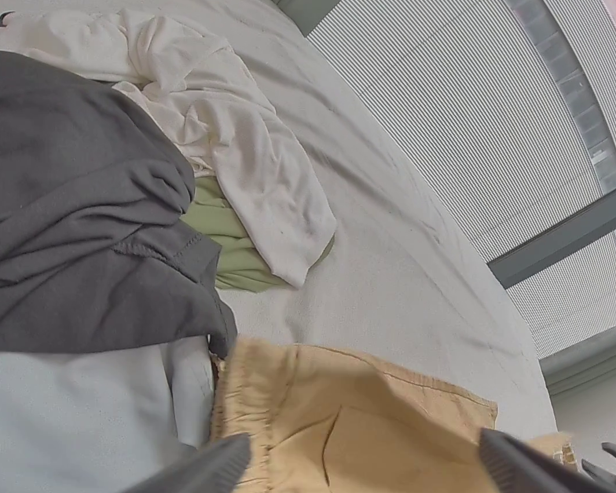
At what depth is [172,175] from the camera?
19.3 cm

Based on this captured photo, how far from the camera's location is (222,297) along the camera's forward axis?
213 millimetres

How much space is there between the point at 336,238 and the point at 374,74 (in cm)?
92.6

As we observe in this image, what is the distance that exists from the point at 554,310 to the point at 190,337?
1776 millimetres

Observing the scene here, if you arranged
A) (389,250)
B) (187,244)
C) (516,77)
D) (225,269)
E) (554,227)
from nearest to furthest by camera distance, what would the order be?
1. (187,244)
2. (225,269)
3. (389,250)
4. (516,77)
5. (554,227)

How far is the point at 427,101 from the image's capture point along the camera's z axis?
1.017 meters

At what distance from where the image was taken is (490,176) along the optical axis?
3.597ft

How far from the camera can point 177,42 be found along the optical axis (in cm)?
22.0

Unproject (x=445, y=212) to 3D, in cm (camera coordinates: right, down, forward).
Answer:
(49.3, -13.0, 101.4)

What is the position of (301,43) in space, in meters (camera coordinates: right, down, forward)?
(-0.034, -0.594, 0.802)

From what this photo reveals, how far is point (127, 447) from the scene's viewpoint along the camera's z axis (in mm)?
110

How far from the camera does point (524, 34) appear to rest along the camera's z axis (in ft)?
2.587

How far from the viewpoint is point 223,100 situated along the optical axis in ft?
0.803

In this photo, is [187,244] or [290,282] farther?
[290,282]

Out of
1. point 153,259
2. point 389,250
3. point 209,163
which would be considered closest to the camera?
point 153,259

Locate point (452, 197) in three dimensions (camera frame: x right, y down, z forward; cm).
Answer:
(60.8, -22.2, 118.5)

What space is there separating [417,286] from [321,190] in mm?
226

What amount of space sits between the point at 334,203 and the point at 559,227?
4.288ft

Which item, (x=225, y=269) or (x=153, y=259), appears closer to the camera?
(x=153, y=259)

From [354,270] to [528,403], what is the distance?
70.8 centimetres

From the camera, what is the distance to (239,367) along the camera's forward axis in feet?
0.465

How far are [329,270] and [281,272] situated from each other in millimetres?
78
